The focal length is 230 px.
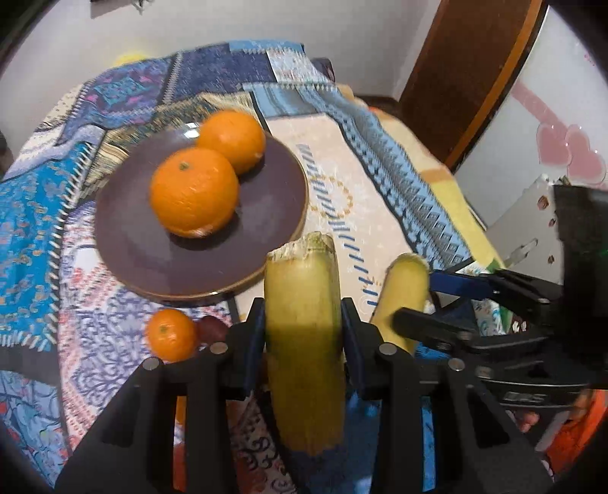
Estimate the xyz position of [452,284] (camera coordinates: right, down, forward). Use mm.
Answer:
(120, 32, 161)

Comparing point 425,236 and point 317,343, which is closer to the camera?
point 317,343

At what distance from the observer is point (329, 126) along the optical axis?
0.28 meters

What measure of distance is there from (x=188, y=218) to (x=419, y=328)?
156 millimetres

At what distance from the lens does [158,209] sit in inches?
5.23

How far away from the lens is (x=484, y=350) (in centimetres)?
8.2

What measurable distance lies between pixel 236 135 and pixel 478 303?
0.29 m

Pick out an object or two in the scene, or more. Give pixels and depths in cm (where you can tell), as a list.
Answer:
- dark red fruit [211, 329]: 12.6 cm
- wooden door [467, 68]
- dark purple plate [144, 258]: 14.6 cm

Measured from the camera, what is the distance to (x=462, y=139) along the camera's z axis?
940 mm

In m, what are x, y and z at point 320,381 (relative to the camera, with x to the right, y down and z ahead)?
(0.007, 0.064, 0.097)

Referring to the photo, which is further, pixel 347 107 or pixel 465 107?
pixel 465 107

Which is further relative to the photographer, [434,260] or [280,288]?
[434,260]

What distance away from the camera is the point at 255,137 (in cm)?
18.5

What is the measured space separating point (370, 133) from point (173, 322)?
0.32m

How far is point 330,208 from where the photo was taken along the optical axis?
0.22 metres

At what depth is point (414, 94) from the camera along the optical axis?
161.4 cm

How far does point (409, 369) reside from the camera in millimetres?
67

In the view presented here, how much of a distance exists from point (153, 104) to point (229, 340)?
1.296 ft
